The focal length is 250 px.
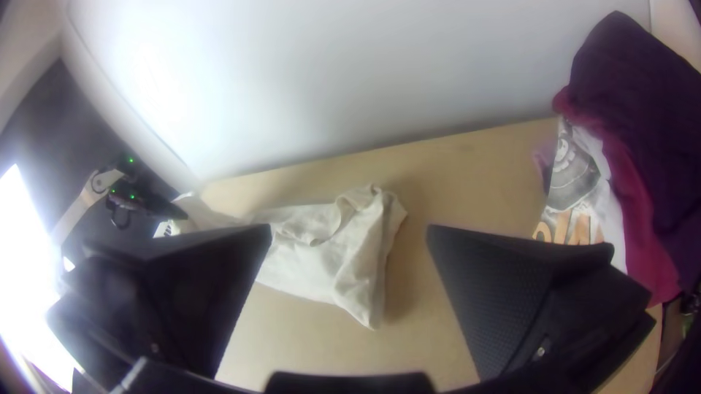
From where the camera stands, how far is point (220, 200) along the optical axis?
0.731 m

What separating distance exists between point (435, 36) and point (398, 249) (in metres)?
0.395

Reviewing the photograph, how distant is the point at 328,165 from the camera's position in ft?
1.899

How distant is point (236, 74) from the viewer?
60.3 cm

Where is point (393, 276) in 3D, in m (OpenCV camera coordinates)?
(0.062, 0.159, 0.337)

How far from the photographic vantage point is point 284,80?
586 millimetres

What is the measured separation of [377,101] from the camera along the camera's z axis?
1.882 feet

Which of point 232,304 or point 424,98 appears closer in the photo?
point 232,304

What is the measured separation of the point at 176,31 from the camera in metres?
0.514

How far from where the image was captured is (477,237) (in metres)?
0.070

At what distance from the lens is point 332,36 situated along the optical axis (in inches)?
18.60

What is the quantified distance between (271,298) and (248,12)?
60.2cm

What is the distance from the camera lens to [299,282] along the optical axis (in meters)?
0.398

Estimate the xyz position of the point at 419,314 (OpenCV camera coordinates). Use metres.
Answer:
(0.090, 0.195, 0.281)

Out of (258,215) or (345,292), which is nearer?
(345,292)

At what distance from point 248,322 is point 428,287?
33.8 centimetres

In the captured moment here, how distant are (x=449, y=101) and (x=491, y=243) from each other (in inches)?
20.61

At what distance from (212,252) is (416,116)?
0.570 m

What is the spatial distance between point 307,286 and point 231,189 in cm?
49.4

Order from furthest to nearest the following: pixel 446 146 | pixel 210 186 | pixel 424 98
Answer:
pixel 210 186
pixel 424 98
pixel 446 146

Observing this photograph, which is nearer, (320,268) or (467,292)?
(467,292)

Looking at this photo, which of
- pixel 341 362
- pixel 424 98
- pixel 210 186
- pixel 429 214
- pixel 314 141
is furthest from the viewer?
pixel 210 186

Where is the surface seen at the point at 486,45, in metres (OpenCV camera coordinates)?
(0.267, -0.241, 0.401)
